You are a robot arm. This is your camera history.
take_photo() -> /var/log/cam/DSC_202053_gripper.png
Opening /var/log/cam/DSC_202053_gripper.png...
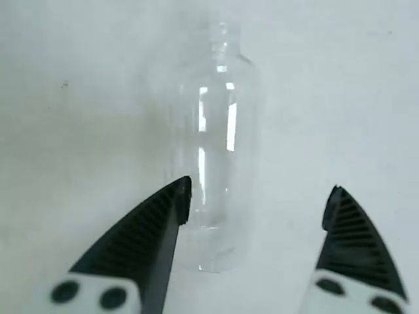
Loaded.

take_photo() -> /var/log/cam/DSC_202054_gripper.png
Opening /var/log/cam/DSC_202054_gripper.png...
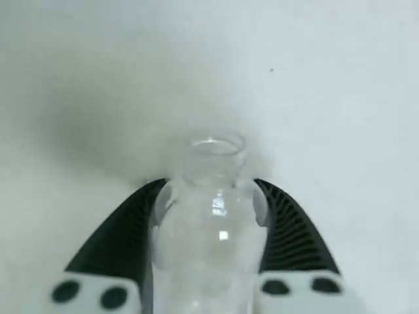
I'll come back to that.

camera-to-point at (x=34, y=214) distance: 0.146 m.
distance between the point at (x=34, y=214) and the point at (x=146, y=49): 0.099 m.
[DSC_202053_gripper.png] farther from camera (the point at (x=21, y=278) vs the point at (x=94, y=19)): The point at (x=21, y=278).
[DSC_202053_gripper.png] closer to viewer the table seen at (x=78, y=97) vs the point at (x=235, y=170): The table seen at (x=78, y=97).
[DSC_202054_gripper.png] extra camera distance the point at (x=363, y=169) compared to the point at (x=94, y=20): 0.021 m.
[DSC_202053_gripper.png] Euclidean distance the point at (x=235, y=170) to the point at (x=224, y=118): 0.031 m.
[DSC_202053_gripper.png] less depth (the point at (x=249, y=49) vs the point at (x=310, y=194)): The point at (x=249, y=49).
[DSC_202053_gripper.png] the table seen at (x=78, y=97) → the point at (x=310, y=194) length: 0.142 m.
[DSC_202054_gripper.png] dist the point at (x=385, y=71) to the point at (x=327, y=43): 0.026 m.
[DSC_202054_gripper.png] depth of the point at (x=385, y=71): 0.114 m.
